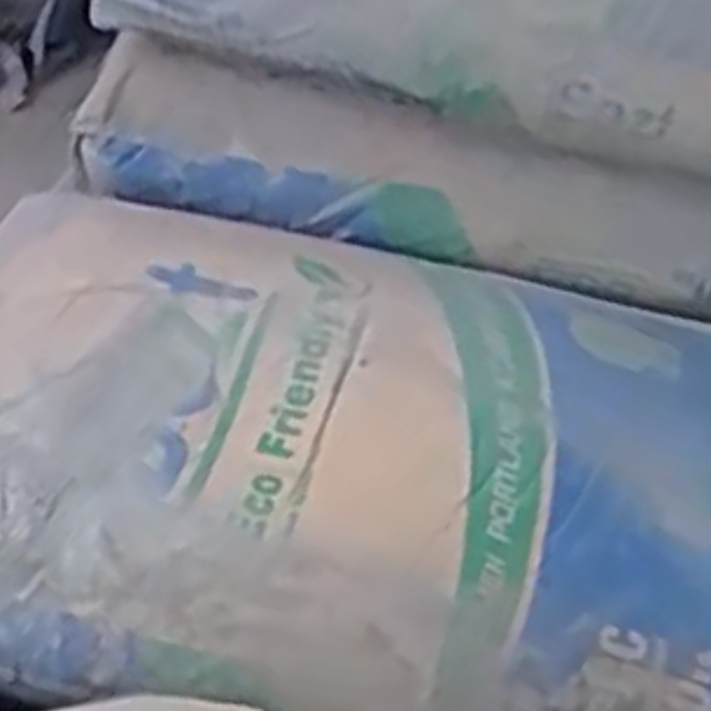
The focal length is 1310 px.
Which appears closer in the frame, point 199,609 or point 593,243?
point 199,609

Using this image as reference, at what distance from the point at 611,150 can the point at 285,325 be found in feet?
0.918

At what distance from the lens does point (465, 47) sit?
3.013 feet

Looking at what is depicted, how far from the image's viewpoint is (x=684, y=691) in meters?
0.716

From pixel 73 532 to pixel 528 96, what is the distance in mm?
442

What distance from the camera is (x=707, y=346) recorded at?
3.095 feet

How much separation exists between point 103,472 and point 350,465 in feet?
0.484

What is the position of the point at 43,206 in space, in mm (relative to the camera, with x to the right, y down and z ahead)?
(-243, -116, 1005)

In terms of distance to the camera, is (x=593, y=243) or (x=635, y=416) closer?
(x=635, y=416)

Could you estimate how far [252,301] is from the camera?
0.897 m

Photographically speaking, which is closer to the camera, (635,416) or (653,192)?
(635,416)

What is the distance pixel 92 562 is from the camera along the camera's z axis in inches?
28.77

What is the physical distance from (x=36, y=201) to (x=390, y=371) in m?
0.341

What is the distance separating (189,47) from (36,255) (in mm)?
214

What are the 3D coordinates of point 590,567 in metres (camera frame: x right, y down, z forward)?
(0.131, 0.119, 0.755)

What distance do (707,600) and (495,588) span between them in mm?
120

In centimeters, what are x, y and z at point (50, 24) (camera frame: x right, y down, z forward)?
(-30.6, -33.3, 129.3)

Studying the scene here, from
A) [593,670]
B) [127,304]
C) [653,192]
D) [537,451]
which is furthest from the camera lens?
[653,192]

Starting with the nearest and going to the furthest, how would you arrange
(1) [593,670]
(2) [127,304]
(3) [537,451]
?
1. (1) [593,670]
2. (3) [537,451]
3. (2) [127,304]

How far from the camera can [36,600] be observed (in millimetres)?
715

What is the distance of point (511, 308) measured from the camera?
3.114ft

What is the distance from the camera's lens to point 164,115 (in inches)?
41.63

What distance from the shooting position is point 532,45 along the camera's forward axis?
2.951 ft
